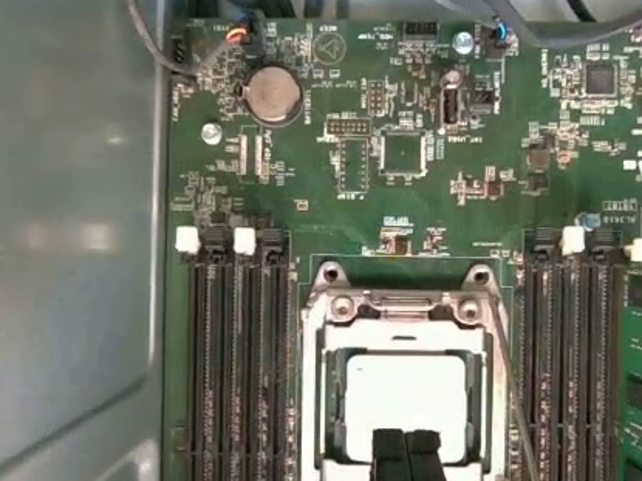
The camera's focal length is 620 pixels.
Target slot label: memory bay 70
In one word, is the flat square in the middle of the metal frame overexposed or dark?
Overexposed
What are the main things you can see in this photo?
Green circuit board, processor socket, memory slots, coin battery, cables, gripper tips
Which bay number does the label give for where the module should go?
Memory bay 70
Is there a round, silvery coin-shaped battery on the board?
Yes, near the top left
How far is the point at pixel 401,314 from where the picture was taken? A rough figure will do.
It's 222 millimetres away.
